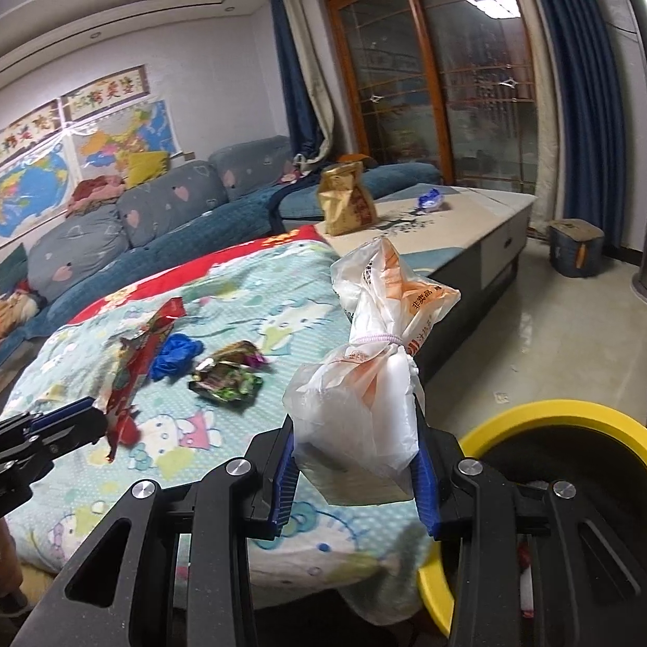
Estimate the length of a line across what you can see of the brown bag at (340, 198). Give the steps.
True size ≈ 18.0 cm
Endpoints: (319, 205), (368, 191)
Apparent size = √((368 - 319)² + (205 - 191)²) = 51 px
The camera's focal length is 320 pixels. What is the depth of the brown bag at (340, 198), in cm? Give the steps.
Depth = focal length · true size / apparent size = 320 · 18.0 / 51 = 112.9 cm
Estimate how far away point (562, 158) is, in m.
1.30
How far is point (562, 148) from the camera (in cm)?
126.6
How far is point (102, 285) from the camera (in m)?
1.58
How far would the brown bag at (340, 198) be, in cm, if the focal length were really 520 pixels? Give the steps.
Depth = focal length · true size / apparent size = 520 · 18.0 / 51 = 183.5 cm
